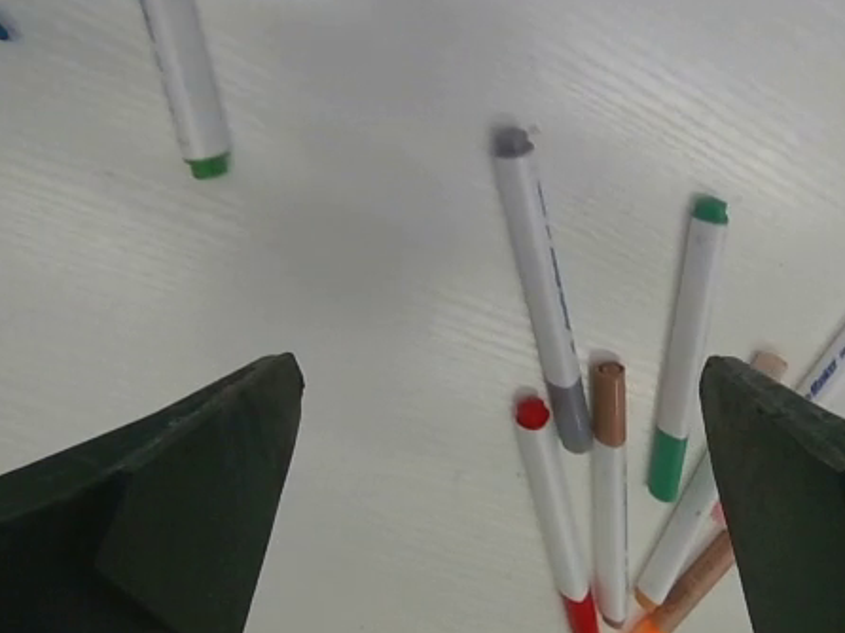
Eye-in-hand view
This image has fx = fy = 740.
Moving straight along its axis, the tool tip reaches the level of the green cap seen at (667, 448) after 52 mm.
The forward distance from the fingertips along the tool axis to the red cap seen at (580, 611) is 8 mm.
The arm's lateral step to align the jaws with the green cap seen at (667, 448) is 60 mm to the right.
The lateral offset of the red cap seen at (580, 611) from the gripper fingertips is 28 mm to the right.
